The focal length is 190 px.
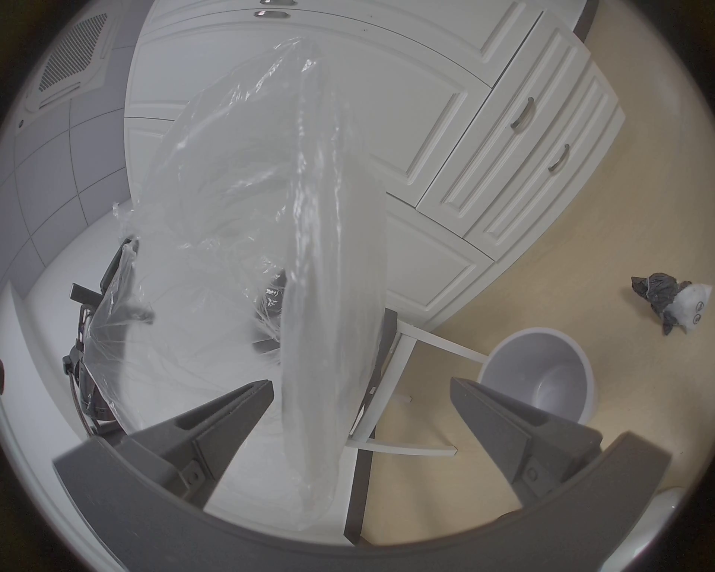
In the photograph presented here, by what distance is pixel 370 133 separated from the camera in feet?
1.38

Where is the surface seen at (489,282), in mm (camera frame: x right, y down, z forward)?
(533, -16, 689)

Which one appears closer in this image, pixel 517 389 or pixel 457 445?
pixel 517 389

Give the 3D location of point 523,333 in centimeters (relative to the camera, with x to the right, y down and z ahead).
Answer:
(30.9, 8.9, 28.6)

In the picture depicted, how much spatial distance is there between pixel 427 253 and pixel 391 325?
0.34 metres

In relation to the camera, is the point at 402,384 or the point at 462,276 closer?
the point at 462,276

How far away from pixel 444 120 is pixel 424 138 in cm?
7.1

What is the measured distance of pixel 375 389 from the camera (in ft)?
1.41

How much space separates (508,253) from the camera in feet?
1.93

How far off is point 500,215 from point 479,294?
13.92 inches

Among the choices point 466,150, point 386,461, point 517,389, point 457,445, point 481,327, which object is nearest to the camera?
point 517,389

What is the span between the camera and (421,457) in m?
0.60

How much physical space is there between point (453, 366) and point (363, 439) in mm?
483

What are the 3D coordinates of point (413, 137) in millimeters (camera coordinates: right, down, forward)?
(143, -382, 409)

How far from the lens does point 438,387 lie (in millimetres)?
733

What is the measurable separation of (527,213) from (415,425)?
3.100 feet

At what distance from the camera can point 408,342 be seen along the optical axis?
0.45 m

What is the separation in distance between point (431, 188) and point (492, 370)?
0.48 m

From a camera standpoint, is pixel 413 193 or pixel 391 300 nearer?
pixel 413 193

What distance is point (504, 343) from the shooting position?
320mm

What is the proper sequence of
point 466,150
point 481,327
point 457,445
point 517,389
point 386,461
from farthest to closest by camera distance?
point 386,461 → point 481,327 → point 457,445 → point 466,150 → point 517,389

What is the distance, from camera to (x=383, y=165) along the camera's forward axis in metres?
0.47

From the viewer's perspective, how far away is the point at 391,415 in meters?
0.94
